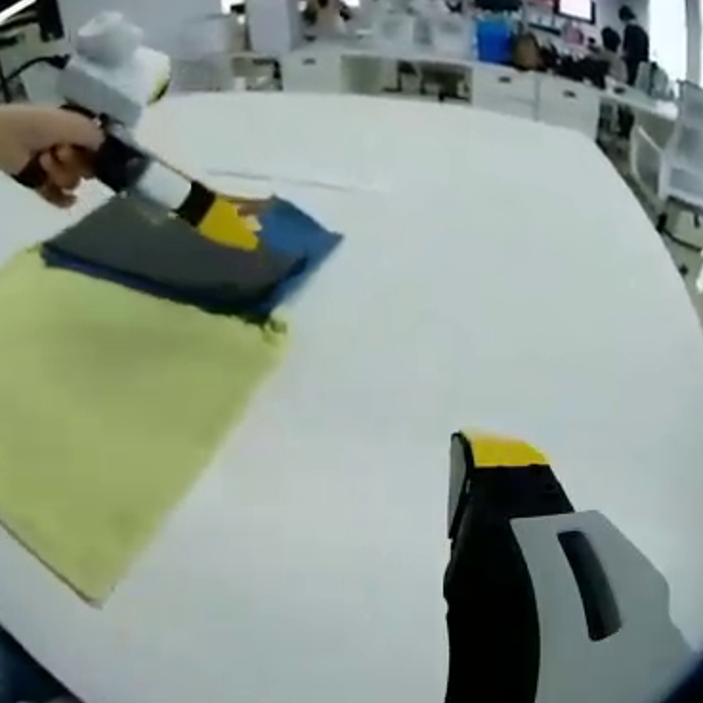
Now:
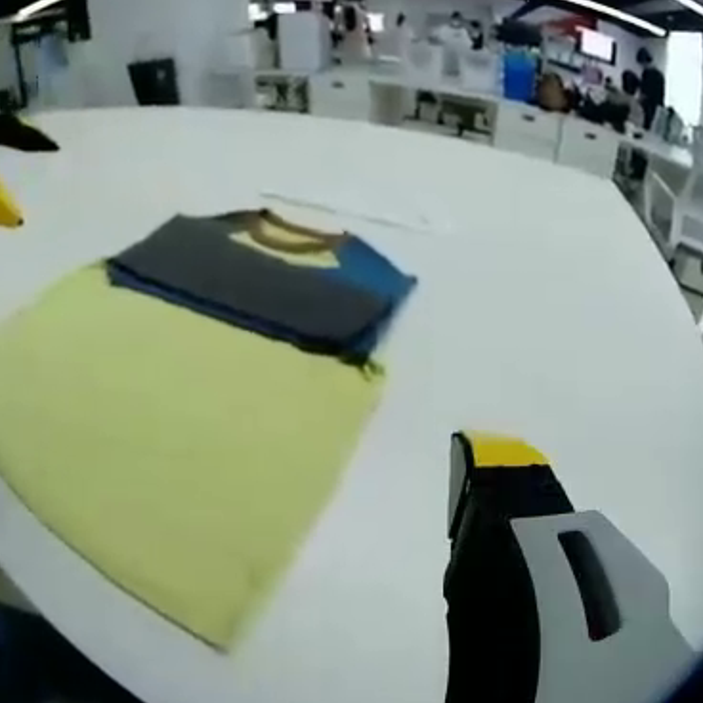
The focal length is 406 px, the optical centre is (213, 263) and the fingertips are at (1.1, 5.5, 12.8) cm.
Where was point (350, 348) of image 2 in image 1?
[254, 308]
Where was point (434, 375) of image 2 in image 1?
[345, 331]
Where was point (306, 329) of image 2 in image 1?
[213, 292]
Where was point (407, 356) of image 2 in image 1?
[319, 314]
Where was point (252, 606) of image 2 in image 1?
[124, 555]
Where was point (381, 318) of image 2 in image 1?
[290, 275]
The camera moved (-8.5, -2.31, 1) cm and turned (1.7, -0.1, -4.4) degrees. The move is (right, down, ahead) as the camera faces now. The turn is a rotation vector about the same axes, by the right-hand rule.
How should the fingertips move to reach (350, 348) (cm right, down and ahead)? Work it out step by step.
Same point in image 1: (254, 308)
Lens distortion: too large to triangulate
Depth by eye ≈ 32.3 cm
Right of the camera ≈ 11.6 cm
Down from the camera ≈ 7.1 cm
From the fingertips = (right, down, depth) − fingertips = (11.6, 7.1, 32.3) − (1.1, 5.5, 12.8) = (10.5, 1.6, 19.5) cm
Between the fingers? no
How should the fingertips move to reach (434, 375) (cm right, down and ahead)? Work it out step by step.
Same point in image 1: (345, 331)
Lens distortion: too large to triangulate
Depth by eye ≈ 29.4 cm
Right of the camera ≈ 18.5 cm
Down from the camera ≈ 9.3 cm
From the fingertips = (right, down, depth) − fingertips = (18.5, 9.3, 29.4) − (1.1, 5.5, 12.8) = (17.4, 3.8, 16.6) cm
Between the fingers? no
